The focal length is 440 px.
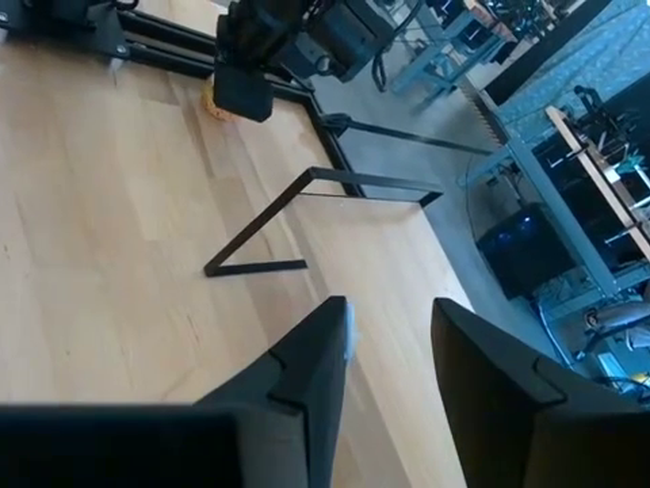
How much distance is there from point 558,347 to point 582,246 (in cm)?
73.0

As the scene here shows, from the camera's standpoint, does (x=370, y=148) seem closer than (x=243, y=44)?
No

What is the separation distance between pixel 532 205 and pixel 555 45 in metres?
2.129

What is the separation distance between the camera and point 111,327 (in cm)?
37.0

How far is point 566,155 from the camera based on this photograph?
2817mm

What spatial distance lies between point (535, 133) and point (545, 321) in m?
1.343

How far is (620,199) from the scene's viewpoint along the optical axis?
260.8 cm

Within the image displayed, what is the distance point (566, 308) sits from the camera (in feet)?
9.237

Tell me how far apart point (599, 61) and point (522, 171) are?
5.514 feet

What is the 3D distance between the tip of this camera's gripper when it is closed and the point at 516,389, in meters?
0.047

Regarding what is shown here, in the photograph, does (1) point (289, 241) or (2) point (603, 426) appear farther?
(1) point (289, 241)

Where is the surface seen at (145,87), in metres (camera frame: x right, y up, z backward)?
(-0.212, 0.186, -0.535)

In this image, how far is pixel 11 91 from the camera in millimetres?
424

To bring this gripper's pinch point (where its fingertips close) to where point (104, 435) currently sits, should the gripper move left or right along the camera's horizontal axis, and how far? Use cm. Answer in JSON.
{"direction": "left", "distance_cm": 3.5}

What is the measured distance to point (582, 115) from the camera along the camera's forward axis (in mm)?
3035

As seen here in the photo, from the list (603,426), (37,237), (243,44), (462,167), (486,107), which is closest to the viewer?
(603,426)

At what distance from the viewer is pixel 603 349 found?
116.00 inches

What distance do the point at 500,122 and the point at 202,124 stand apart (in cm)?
432.4

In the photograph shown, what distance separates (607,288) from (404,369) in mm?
2789

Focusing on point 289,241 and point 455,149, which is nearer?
point 289,241

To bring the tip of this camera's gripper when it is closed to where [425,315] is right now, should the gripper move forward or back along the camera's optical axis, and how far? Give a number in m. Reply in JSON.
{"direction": "forward", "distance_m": 0.287}

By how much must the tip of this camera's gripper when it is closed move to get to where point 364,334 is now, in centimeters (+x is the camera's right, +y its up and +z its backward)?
(1.3, -5.0, -22.5)

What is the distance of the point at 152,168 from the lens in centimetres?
48.0

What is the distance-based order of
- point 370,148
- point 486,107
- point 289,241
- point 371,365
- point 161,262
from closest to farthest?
1. point 371,365
2. point 161,262
3. point 289,241
4. point 370,148
5. point 486,107

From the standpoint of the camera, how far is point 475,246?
287.9 cm

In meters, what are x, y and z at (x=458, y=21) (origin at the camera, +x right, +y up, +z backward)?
(0.984, 1.641, -3.170)

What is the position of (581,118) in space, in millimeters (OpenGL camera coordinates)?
(1841, 899, -3026)
